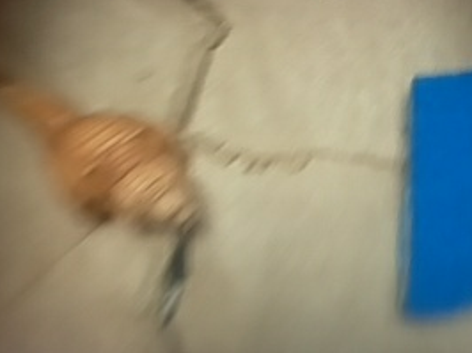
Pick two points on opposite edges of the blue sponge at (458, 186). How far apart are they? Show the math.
True size ≈ 7.1 cm
Endpoints: (452, 315), (465, 72)
Size in pixels = sqrt((465 - 452)^2 + (315 - 72)^2) = 243 px
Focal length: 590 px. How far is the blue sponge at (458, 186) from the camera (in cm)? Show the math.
Distance = focal length * true size / size in pixels = 590 * 7.1 / 243 = 17.2 cm
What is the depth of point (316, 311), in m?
0.176
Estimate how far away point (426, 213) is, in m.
0.170
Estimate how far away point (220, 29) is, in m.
0.183
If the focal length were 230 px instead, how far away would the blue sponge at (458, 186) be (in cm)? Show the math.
Distance = focal length * true size / size in pixels = 230 * 7.1 / 243 = 6.7 cm
